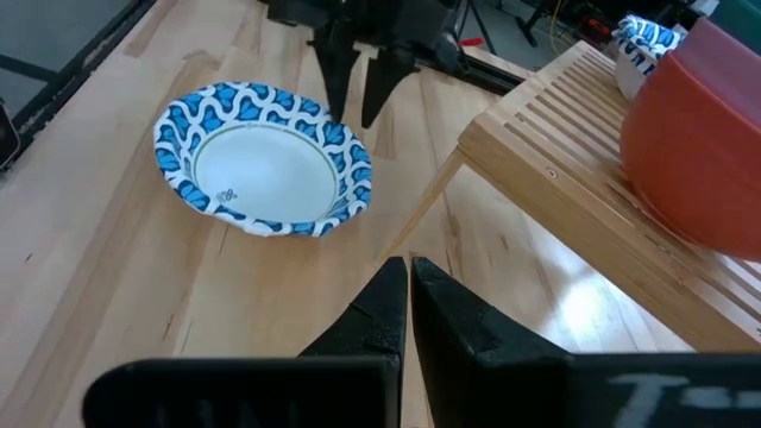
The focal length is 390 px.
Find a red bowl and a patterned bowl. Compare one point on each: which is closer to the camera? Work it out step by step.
Red bowl: pixel (691, 142), depth ≈ 18.9 cm
Patterned bowl: pixel (265, 165), depth ≈ 35.8 cm
Comparison: 18.9 < 35.8
Closer: red bowl
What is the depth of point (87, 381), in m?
0.212
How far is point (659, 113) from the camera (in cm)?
20.3
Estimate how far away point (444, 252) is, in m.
0.392
